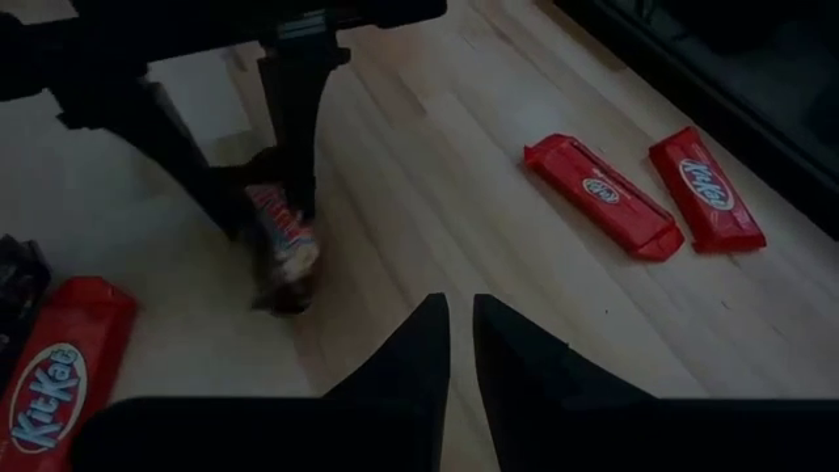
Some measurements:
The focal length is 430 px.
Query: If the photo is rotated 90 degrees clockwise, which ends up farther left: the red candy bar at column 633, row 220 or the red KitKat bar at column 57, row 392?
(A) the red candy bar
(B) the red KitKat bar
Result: B
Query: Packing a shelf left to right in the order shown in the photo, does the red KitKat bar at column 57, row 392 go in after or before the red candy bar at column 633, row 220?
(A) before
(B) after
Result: A
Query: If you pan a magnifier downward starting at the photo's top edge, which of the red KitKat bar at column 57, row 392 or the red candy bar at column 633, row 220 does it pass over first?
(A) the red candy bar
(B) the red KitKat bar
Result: A
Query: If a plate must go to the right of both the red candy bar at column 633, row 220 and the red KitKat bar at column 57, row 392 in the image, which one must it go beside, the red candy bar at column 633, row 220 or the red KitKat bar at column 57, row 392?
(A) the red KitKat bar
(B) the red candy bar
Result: B
